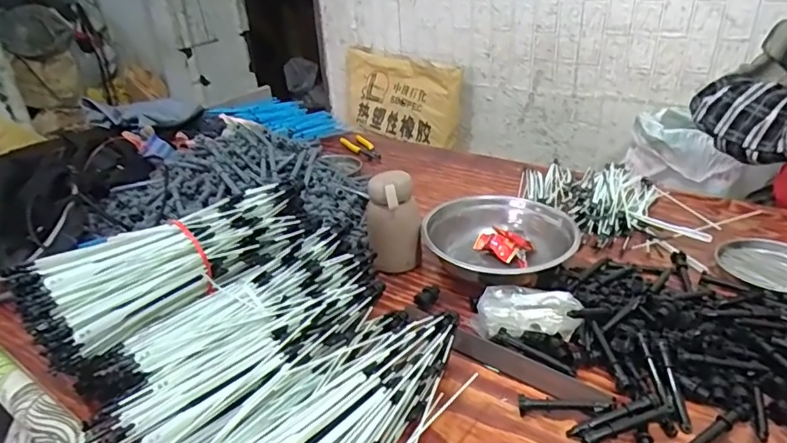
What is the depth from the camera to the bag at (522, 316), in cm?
63.8
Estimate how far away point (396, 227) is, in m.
0.759
